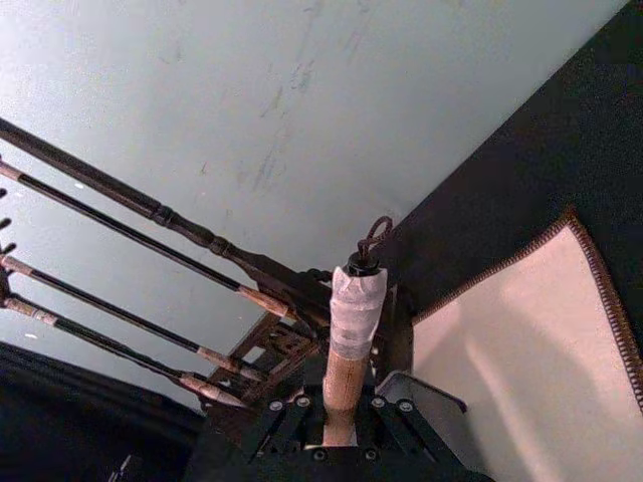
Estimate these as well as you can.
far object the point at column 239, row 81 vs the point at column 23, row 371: The point at column 23, row 371.
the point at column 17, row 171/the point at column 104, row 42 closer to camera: The point at column 17, row 171.
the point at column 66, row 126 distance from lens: 17.6 inches.
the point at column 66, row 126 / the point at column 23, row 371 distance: 31.7 inches.
